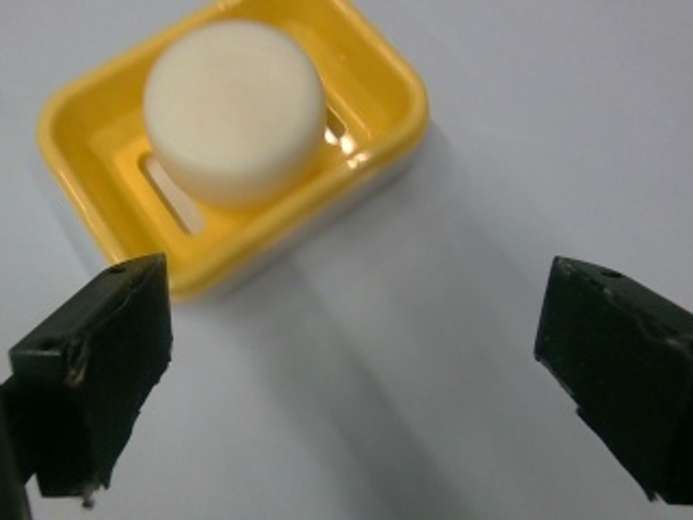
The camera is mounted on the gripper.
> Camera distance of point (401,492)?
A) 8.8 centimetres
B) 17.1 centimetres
B) 17.1 centimetres
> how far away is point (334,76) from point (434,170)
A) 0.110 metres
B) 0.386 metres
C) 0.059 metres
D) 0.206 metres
C) 0.059 metres
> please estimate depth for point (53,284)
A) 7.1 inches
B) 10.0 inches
A) 7.1 inches
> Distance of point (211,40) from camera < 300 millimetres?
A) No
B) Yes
B) Yes
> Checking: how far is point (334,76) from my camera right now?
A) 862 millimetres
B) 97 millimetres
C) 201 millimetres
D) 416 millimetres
C) 201 millimetres
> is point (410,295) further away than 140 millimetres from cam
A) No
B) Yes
B) Yes
